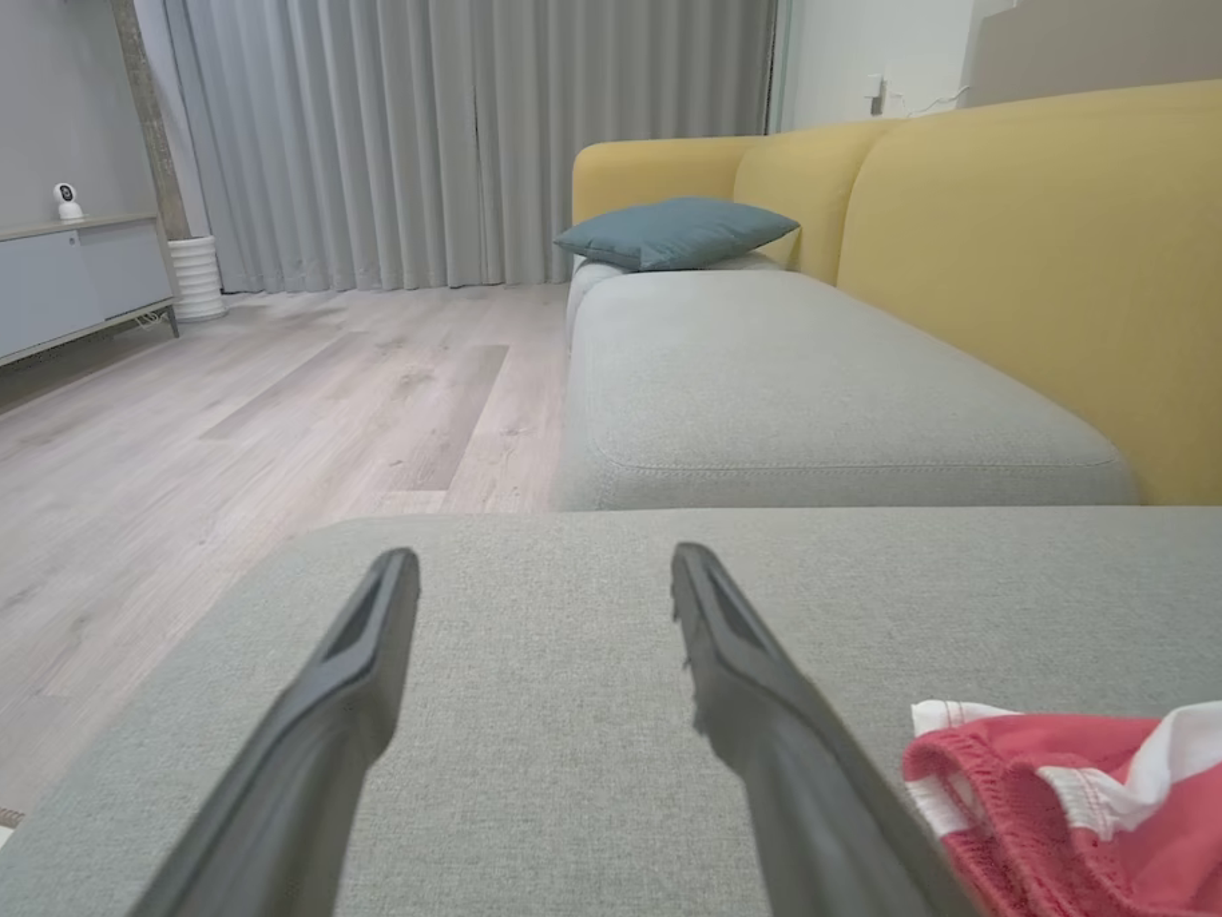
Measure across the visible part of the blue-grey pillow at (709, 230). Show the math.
Real size ≈ 62.6 cm
Edge pixels: (559, 247), (793, 221)
Size in the image = √((793 - 559)² + (247 - 221)²) = 235 px
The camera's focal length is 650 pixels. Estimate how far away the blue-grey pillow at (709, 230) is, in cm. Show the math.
Depth = focal length × real size / size in the image = 650 × 62.6 / 235 = 173.1 cm
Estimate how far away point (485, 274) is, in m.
3.695
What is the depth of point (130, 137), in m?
2.908
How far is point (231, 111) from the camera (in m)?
3.371
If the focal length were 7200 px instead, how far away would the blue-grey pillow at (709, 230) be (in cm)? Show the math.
Depth = focal length × real size / size in the image = 7200 × 62.6 / 235 = 1918.0 cm
